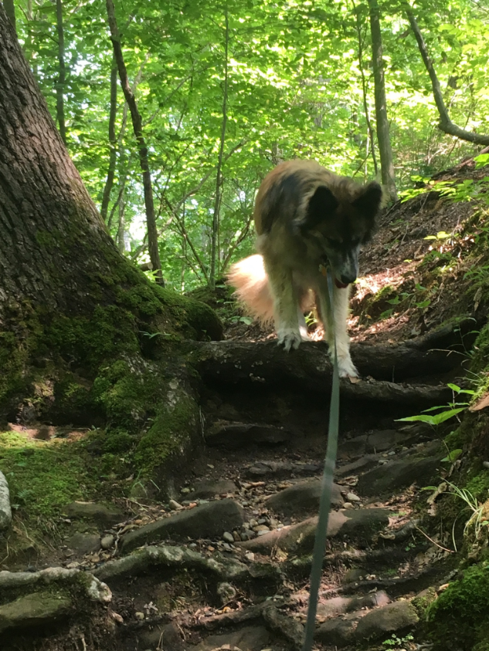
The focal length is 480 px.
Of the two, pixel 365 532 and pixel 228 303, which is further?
pixel 228 303

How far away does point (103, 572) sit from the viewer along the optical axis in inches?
85.3

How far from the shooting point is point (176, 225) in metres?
11.2

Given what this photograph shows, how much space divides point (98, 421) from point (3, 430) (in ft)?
2.03

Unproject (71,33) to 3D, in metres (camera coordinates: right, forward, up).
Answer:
(-2.92, 8.06, 4.93)

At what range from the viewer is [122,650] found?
75.9 inches

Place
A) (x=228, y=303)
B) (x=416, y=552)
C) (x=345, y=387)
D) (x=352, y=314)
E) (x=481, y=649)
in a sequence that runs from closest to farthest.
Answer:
(x=481, y=649) → (x=416, y=552) → (x=345, y=387) → (x=352, y=314) → (x=228, y=303)

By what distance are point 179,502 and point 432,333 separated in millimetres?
2560

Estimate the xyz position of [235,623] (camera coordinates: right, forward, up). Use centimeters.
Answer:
(-4, 204, -127)

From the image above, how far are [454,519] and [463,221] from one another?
4.79 metres

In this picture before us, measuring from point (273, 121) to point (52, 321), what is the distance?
7.15m

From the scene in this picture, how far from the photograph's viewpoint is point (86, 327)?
12.1 feet

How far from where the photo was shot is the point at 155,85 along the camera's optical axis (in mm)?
8406

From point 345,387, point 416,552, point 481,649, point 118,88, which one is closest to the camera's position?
point 481,649

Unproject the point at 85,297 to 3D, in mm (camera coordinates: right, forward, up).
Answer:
(-1255, 3773, 222)

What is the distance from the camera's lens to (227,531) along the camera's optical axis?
104 inches

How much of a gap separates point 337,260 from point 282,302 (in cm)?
76

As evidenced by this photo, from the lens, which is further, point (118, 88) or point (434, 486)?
point (118, 88)

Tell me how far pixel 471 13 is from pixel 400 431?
36.3ft

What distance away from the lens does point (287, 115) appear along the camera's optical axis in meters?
8.88

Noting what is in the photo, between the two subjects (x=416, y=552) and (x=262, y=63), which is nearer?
(x=416, y=552)

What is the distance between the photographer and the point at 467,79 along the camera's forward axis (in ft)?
34.1

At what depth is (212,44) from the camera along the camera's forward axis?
8.57 metres
